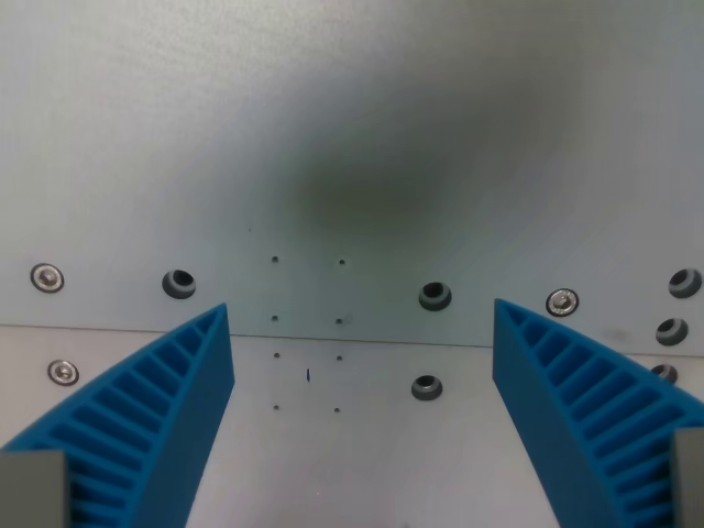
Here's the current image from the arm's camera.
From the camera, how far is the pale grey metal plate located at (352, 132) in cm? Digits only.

31.0

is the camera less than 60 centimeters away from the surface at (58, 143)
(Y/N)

Y

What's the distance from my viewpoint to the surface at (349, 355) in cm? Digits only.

36.7

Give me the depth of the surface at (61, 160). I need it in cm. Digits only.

31.5

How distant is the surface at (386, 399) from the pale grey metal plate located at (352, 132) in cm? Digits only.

15.7

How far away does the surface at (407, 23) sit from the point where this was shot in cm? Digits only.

28.8

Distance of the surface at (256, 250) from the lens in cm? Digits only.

33.8

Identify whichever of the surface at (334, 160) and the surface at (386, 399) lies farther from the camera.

surface at (386, 399)

